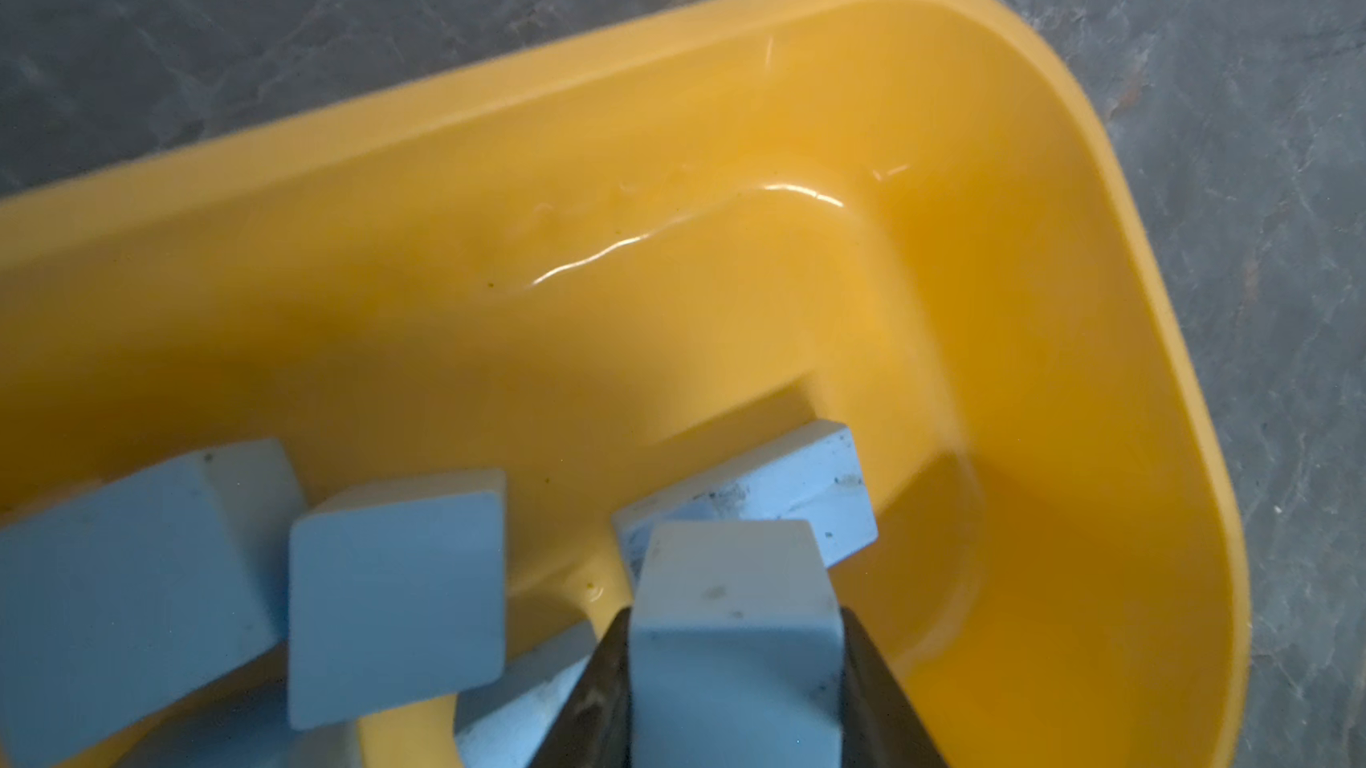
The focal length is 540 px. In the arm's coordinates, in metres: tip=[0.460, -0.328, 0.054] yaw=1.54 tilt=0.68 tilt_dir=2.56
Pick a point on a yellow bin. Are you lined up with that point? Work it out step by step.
Yellow bin: at (703, 225)
Going straight down, the gripper lands at: (733, 619)
Gap right in the image ≈ 0.007 m (as if seen from straight overhead; perspective puts the point's pixel left of the landing spot)
Gap up in the image ≈ 0.076 m
Image right, in the arm's axes = (cos(yaw), sin(yaw)) = (cos(1.54), sin(1.54)) = (0.031, 1.000)
Image up, in the arm's axes = (-sin(yaw), cos(yaw)) = (-1.000, 0.031)
Move = gap right × image right + gap up × image up = 0.007 × (0.031, 1.000) + 0.076 × (-1.000, 0.031) = (-0.076, 0.009) m
Goal = tip + move = (0.460, -0.328) + (-0.076, 0.009) = (0.384, -0.319) m
Length of the move = √((-0.076)² + 0.009²) = 0.077 m
Lined up (within 0.02 m)? 0.077 ≥ 0.02, so no
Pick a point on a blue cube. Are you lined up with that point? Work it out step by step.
Blue cube: at (397, 562)
Going straight down, the gripper lands at: (733, 619)
Gap right in the image ≈ -0.053 m
Gap up in the image ≈ 0.012 m
Image right, in the arm's axes = (cos(yaw), sin(yaw)) = (cos(1.54), sin(1.54)) = (0.031, 1.000)
Image up, in the arm's axes = (-sin(yaw), cos(yaw)) = (-1.000, 0.031)
Move = gap right × image right + gap up × image up = -0.053 × (0.031, 1.000) + 0.012 × (-1.000, 0.031) = (-0.014, -0.053) m
Goal = tip + move = (0.460, -0.328) + (-0.014, -0.053) = (0.446, -0.381) m
Length of the move = √((-0.014)² + (-0.053)²) = 0.055 m
Lined up (within 0.02 m)? 0.055 ≥ 0.02, so no
